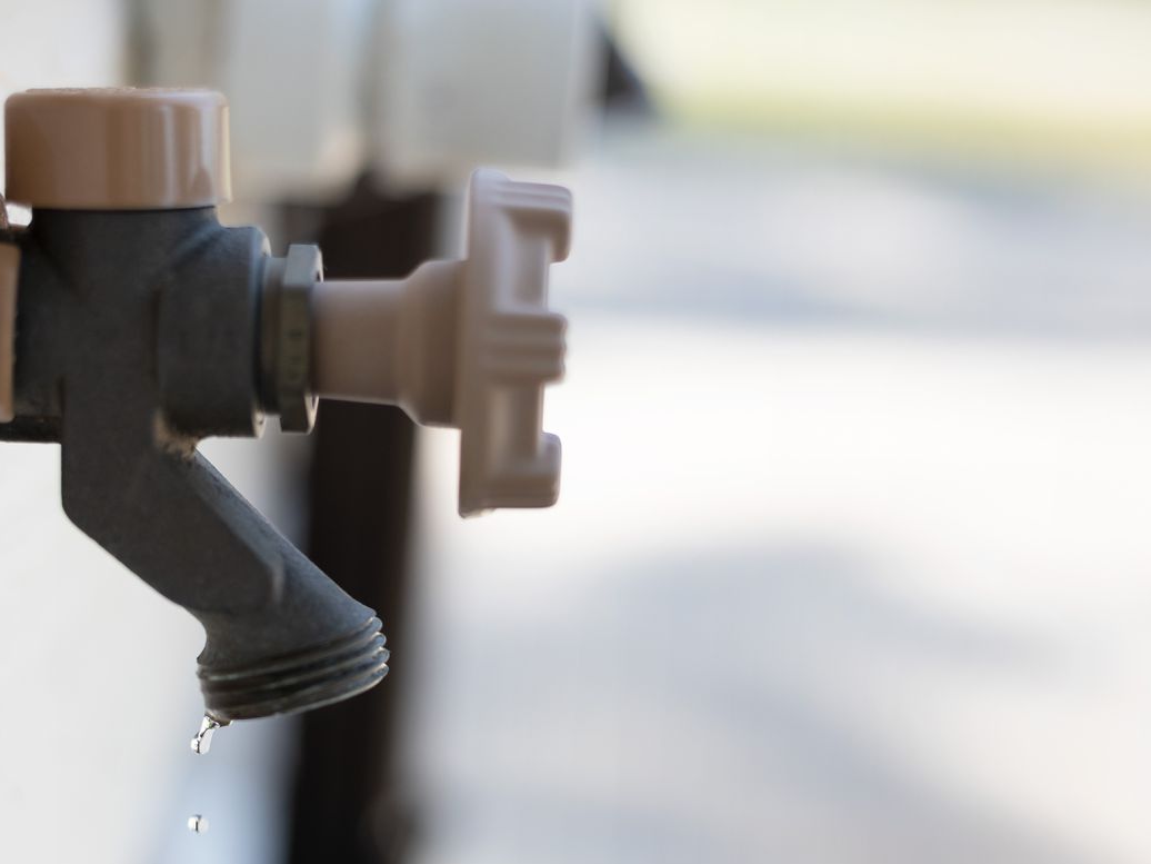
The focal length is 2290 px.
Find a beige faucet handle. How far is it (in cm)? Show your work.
Position in the image: (467, 344)
Endpoints: (460, 510), (480, 170)
Span in pixels = √((480 - 460)² + (510 - 170)²) = 341 px
Actual span ≈ 4.8 cm
Distance = focal length · actual span / span in pixels = 2290 · 4.8 / 341 = 32.2 cm
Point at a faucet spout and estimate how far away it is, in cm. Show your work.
Position in the image: (153, 439)
Endpoints: (68, 214), (298, 708)
Span in pixels = √((298 - 68)² + (708 - 214)²) = 545 px
Actual span ≈ 8.1 cm
Distance = focal length · actual span / span in pixels = 2290 · 8.1 / 545 = 34.0 cm
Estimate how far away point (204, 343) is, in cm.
33.5
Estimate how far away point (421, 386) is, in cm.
33.2
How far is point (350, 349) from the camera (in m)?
0.34
